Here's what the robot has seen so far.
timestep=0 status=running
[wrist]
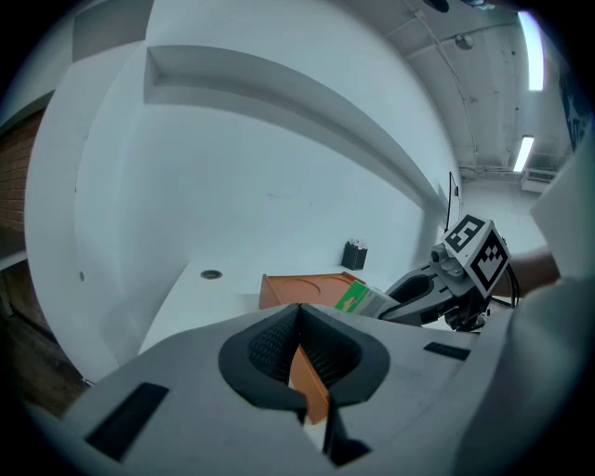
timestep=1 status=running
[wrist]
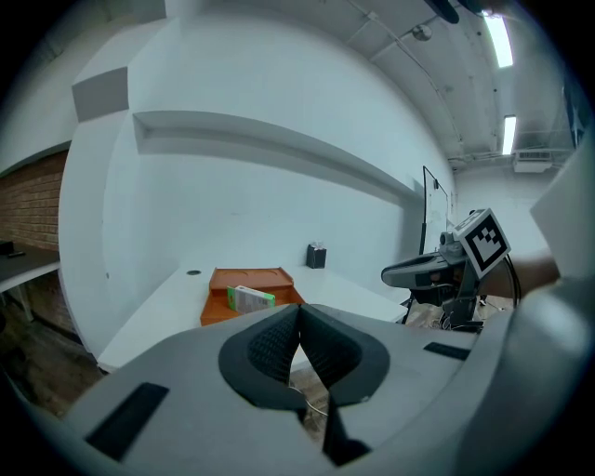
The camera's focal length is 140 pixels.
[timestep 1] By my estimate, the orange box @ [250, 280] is 48.0 centimetres from the camera.
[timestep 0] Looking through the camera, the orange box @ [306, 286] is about 34.4 centimetres away.
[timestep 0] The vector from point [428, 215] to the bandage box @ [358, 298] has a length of 228.0 centimetres.
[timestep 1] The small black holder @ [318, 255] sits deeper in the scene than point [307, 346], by 86.3 centimetres.
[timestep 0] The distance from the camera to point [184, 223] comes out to 45.4 centimetres.
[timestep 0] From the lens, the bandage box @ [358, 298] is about 17.8 centimetres away.
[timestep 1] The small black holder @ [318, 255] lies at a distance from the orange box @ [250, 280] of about 56.8 centimetres.
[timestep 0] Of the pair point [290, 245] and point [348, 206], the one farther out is point [348, 206].
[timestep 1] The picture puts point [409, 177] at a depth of 135.7 centimetres.
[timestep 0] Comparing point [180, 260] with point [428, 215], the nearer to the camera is point [180, 260].
